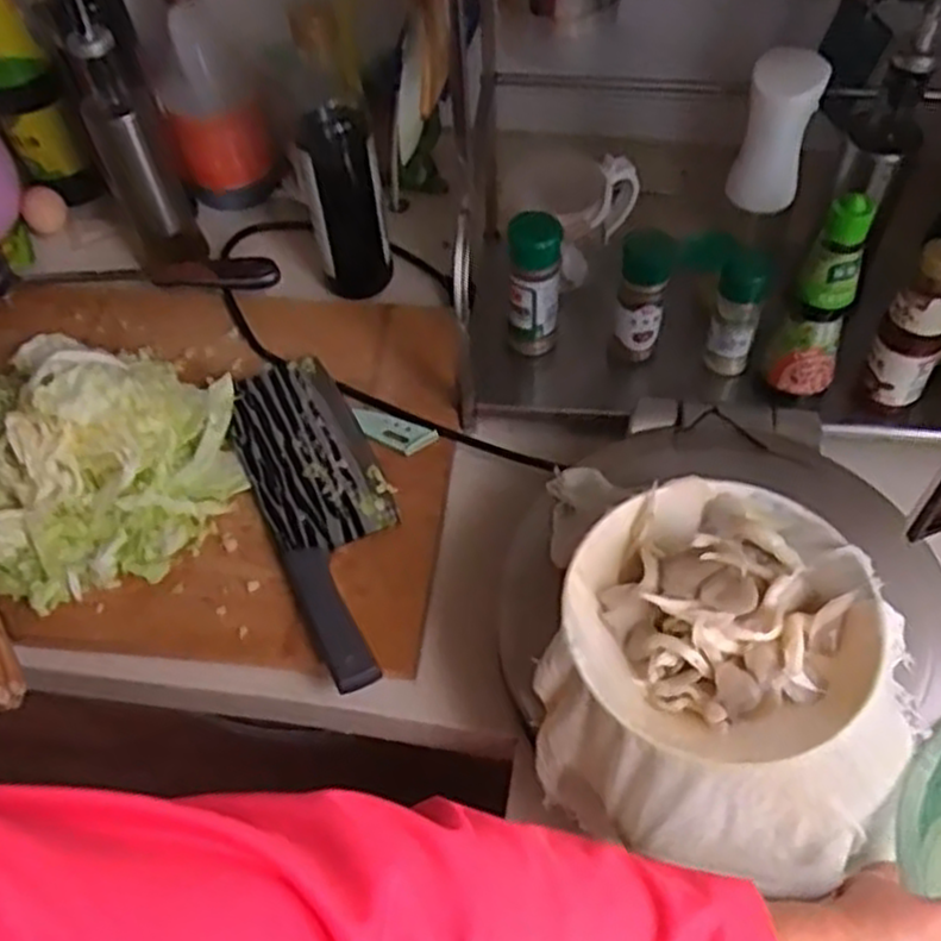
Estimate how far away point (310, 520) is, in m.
0.667
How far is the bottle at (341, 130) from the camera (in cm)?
75.1
